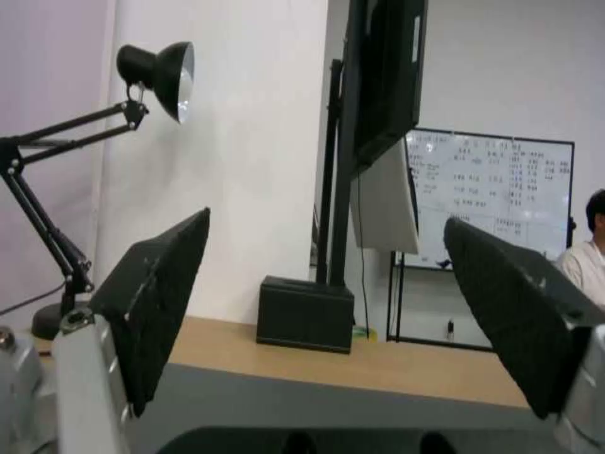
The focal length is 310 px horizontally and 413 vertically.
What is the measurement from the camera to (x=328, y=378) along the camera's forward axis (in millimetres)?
523

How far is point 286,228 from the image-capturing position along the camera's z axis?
77.6cm

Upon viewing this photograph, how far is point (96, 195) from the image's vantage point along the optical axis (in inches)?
29.14

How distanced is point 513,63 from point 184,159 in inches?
127.84

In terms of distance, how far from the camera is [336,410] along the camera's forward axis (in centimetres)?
42.8

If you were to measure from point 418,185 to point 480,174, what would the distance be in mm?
588

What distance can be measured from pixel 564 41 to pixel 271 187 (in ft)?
11.517

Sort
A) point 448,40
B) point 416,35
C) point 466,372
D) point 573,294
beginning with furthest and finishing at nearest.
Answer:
point 448,40 → point 416,35 → point 466,372 → point 573,294

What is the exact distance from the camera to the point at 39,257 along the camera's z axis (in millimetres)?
750

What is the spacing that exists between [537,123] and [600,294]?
1.553 m

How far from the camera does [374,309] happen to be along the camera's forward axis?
2.960m

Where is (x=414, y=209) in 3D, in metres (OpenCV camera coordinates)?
(0.697, -0.075, 1.881)

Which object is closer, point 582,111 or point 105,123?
point 105,123

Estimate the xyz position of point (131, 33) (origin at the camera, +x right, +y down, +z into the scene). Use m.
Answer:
(-0.433, -0.364, 0.769)

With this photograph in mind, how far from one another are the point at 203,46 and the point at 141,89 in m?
0.229

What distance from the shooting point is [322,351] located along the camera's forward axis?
0.641m

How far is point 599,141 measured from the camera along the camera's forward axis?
2855 mm

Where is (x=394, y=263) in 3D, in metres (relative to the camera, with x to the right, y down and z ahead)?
(0.828, 0.260, 2.737)

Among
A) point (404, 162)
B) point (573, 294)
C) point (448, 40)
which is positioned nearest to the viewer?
point (573, 294)

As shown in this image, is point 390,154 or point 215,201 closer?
point 215,201

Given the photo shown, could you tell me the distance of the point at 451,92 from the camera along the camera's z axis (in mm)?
2834

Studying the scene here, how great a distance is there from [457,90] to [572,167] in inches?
46.82

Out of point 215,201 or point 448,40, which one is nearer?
point 215,201
